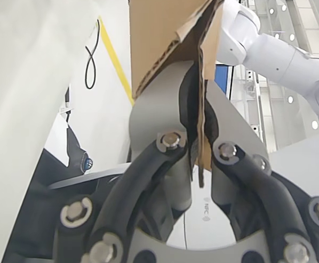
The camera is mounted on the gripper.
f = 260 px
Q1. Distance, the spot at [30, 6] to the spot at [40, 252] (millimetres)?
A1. My estimate is 686 mm.

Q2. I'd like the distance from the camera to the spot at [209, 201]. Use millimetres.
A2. It's roughly 462 mm from the lens.

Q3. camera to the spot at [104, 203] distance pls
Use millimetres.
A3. 81 mm.

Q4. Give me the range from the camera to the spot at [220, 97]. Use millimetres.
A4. 112 mm, roughly.

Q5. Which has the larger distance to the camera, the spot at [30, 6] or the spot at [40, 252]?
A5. The spot at [40, 252], I'd say.

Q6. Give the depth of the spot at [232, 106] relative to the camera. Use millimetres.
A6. Maybe 107 mm.

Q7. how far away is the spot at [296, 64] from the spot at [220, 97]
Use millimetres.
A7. That's roughly 479 mm.

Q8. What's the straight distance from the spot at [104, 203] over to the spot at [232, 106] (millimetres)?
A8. 62 mm or so.

